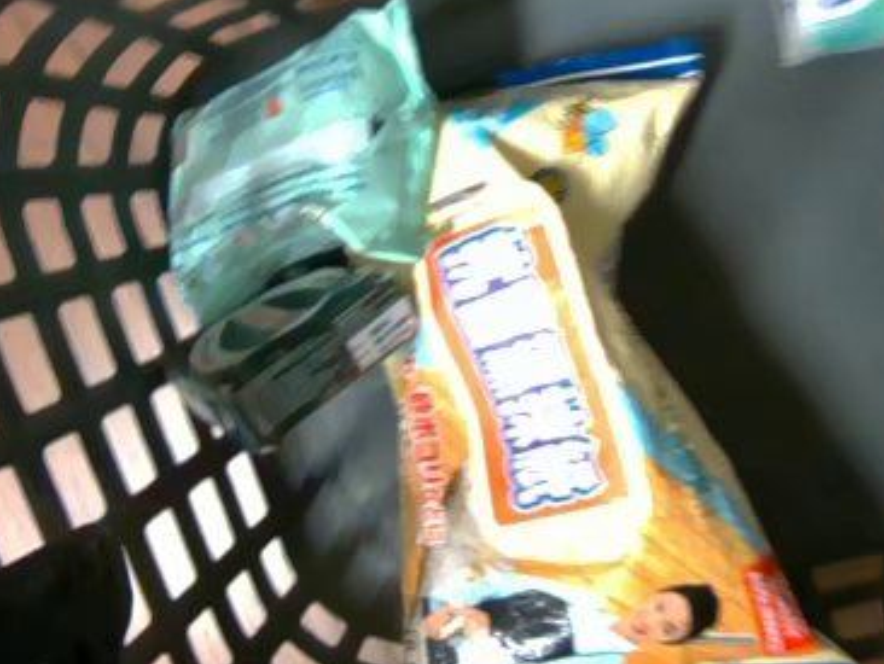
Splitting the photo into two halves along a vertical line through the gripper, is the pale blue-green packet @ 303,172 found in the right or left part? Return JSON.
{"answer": "left"}
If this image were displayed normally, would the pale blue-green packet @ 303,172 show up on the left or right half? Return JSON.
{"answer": "left"}
